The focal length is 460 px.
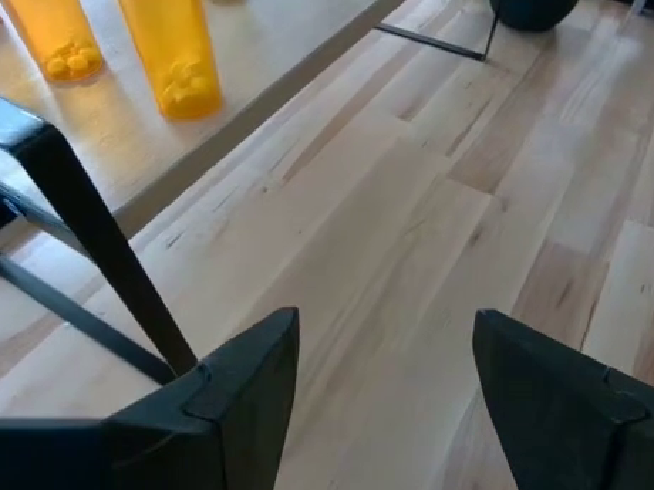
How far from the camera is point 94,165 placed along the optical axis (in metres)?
0.146

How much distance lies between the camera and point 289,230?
32.1 cm

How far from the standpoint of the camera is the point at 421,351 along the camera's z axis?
262 millimetres

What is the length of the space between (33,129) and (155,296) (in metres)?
0.070

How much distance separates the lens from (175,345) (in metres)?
0.186

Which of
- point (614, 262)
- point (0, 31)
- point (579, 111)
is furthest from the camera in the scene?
point (579, 111)

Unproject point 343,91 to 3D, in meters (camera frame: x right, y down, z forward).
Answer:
(0.015, -0.140, 0.421)

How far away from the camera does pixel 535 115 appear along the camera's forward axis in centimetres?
39.4

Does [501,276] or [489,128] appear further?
[489,128]

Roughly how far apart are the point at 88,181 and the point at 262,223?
0.682 ft

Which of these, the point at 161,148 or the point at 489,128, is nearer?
the point at 161,148

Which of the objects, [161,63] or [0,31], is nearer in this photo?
[161,63]

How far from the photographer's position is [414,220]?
0.323m

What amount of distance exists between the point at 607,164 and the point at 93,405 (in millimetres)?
393

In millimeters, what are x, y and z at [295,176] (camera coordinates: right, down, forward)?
(-24, -52, 353)

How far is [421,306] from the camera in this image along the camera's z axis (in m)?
0.280

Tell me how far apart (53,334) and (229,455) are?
10.37 inches

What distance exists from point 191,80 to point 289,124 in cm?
24.3

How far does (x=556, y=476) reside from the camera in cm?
7.2

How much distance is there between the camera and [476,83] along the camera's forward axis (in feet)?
1.399

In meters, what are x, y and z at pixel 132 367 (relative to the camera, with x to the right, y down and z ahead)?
(-0.108, 0.069, 0.262)

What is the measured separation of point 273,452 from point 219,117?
115mm

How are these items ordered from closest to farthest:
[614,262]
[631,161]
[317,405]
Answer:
[317,405] → [614,262] → [631,161]
